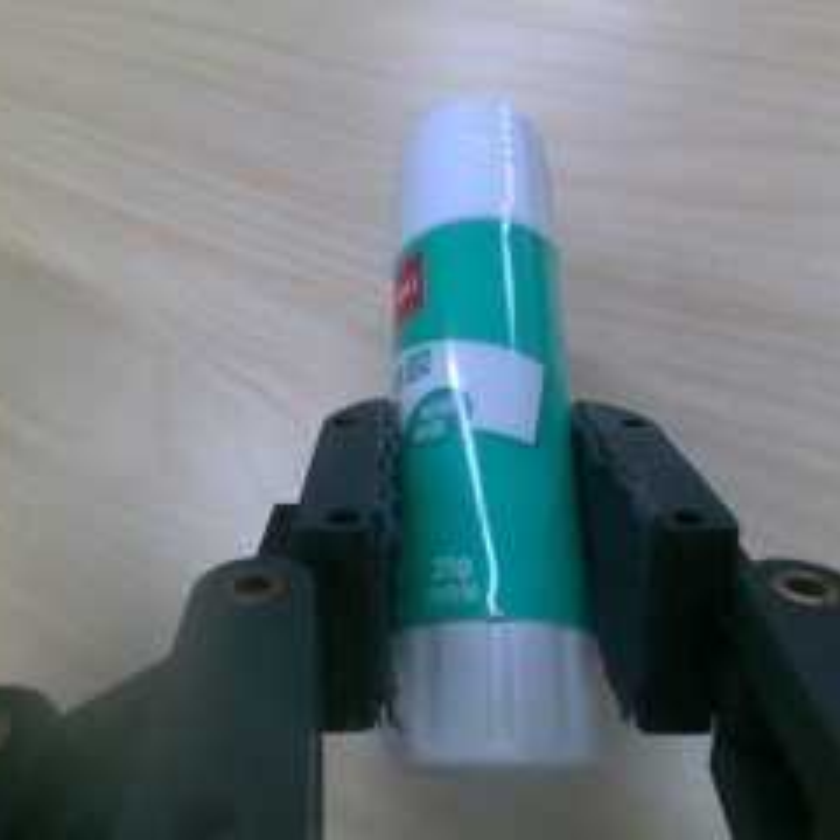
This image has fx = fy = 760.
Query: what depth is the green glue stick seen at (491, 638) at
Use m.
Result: approximately 0.084 m
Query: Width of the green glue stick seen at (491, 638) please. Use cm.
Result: approximately 2.2 cm
